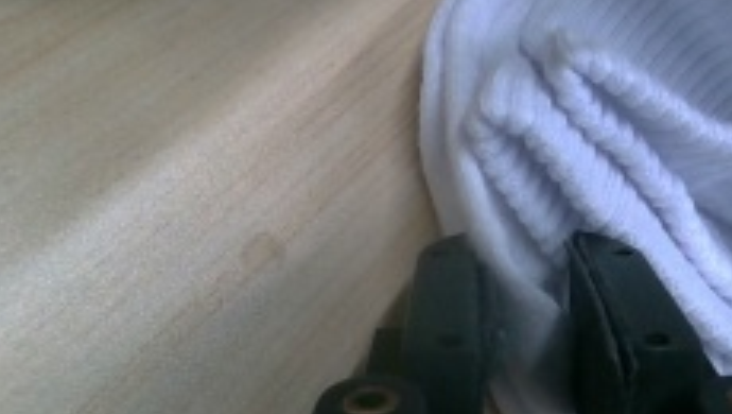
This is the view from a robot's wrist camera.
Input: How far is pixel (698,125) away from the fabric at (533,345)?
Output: It comes to 38 millimetres.
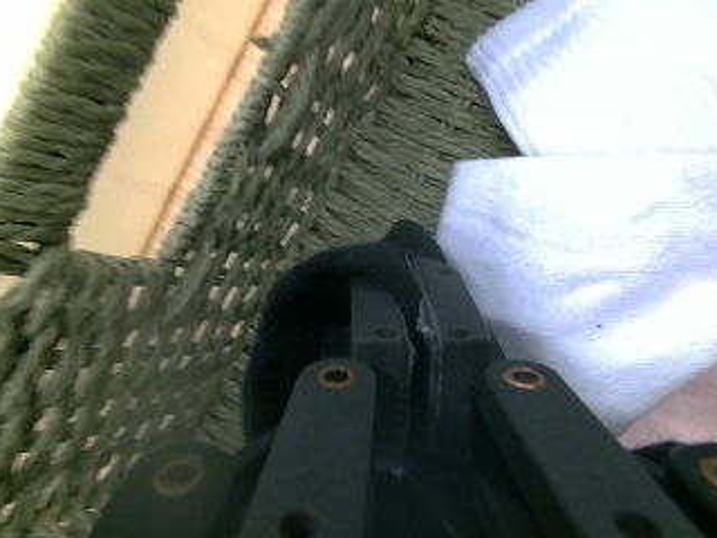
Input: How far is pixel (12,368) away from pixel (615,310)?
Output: It comes to 137 millimetres.
